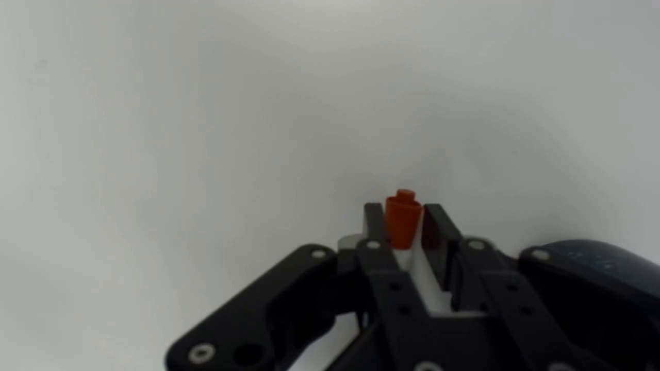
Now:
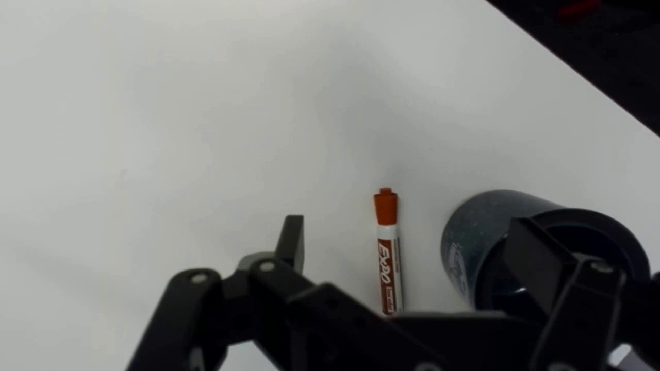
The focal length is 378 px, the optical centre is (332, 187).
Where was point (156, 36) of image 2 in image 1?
out of view
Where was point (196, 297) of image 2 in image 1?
on the gripper
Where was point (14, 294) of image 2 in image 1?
out of view
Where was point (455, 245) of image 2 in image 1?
hidden
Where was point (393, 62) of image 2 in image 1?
out of view
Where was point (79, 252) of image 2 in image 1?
out of view
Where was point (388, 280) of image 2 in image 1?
hidden
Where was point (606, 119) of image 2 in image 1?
out of view
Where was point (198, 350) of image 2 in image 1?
on the gripper
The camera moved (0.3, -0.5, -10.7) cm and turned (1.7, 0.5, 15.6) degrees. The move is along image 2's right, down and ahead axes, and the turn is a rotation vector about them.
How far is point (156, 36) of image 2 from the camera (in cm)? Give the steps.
Match in image 1: out of view, so can't triangulate
Depth by eye ≈ 28.3 cm
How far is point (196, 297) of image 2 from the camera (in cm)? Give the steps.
Match in image 1: it moves with the camera, so can't triangulate
Depth by eye ≈ 9.9 cm
